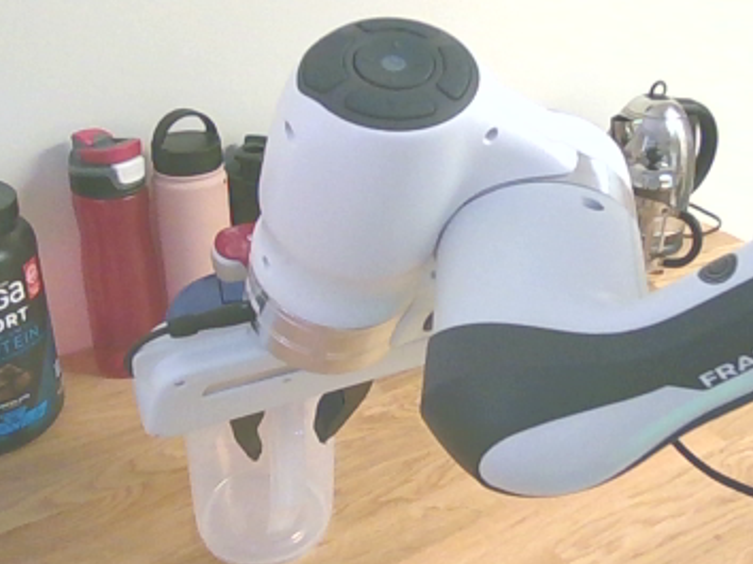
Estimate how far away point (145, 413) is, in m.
0.440
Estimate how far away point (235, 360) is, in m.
0.430
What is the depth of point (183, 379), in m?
0.423
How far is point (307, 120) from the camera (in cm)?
31.8
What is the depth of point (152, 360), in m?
0.423
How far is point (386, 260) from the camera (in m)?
0.357
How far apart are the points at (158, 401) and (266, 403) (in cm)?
7.0
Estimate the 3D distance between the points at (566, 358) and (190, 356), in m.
0.212
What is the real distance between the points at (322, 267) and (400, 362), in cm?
16.9
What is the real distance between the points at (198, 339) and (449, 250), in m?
0.149
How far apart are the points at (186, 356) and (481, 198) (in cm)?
17.5
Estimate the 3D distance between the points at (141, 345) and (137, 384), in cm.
4.5
